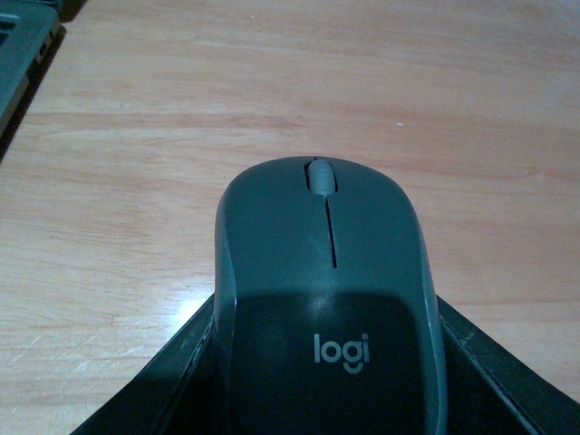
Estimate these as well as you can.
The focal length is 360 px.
Relative to the camera, pixel (88, 110) sits at a depth of 17 centimeters.
In camera coordinates, pixel (183, 316) has a depth of 12 centimeters.
Along the depth axis, pixel (479, 200) lies beyond pixel (137, 383) by 10 centimeters.
In camera coordinates, pixel (178, 92) has a depth of 18 centimeters.
From the viewpoint of this photo, pixel (65, 73) is 18 centimeters away.
Pixel (311, 154) appears at a camera distance of 17 centimeters.
Between pixel (137, 383) and pixel (65, 73), the distance is 18 centimeters.
distance from pixel (183, 316) to pixel (311, 154) is roughly 9 centimeters
